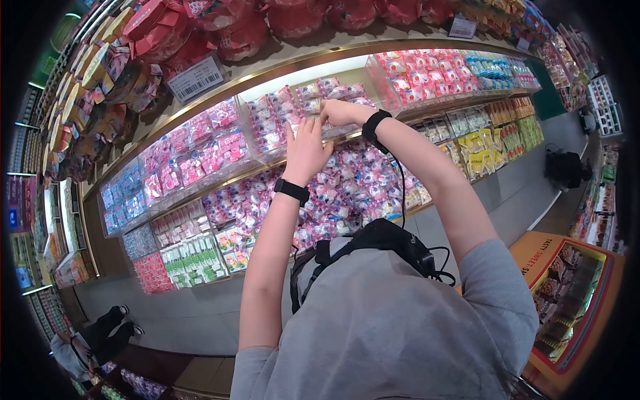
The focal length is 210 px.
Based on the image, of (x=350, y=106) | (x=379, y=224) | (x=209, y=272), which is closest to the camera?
(x=350, y=106)

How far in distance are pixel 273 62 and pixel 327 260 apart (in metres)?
0.376

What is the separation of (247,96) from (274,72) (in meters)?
0.213

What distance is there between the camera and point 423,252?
1.347 ft

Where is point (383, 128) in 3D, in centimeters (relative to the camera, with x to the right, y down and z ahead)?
(10.6, -11.1, 32.0)

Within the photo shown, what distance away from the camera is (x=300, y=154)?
0.348m

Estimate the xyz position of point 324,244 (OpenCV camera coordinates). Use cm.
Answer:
(1.0, 11.4, 46.4)

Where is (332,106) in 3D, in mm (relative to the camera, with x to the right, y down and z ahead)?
(26, -179, 390)

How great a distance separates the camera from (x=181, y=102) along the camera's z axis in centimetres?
26.9

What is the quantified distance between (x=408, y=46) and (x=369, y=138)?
0.691 ft

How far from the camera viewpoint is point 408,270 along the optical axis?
31.6 centimetres

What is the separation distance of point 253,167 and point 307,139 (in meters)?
0.207

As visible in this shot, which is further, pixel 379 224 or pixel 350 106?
pixel 379 224

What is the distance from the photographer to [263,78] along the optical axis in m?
0.290

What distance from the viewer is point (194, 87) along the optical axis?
0.255 metres

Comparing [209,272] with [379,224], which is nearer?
[379,224]

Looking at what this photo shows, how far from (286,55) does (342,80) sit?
26.4cm

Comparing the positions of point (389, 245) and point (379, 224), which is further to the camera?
point (379, 224)

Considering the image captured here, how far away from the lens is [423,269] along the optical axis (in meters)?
0.377

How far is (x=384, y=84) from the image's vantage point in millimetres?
445

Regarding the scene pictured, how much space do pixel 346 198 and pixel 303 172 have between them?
0.882 ft

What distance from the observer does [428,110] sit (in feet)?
1.632

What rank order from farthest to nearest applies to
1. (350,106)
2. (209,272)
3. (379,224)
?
(209,272), (379,224), (350,106)
